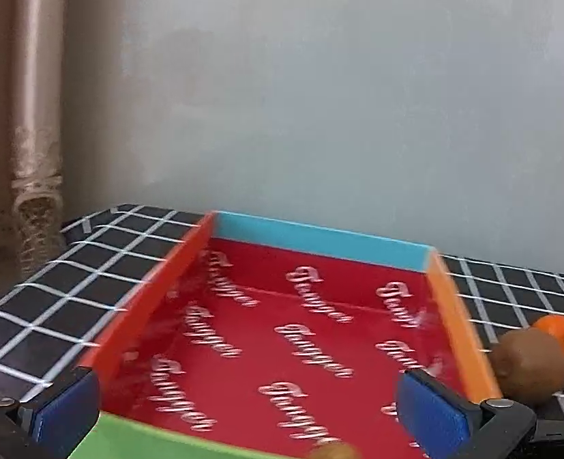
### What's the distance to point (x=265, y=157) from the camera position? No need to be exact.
Around 56 cm

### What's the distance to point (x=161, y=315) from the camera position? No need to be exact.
Around 27 cm

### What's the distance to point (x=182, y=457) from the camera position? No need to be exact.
Around 15 cm

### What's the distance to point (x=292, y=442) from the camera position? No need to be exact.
Around 23 cm

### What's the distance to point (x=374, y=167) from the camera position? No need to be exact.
Around 55 cm

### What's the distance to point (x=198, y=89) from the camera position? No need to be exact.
Around 55 cm

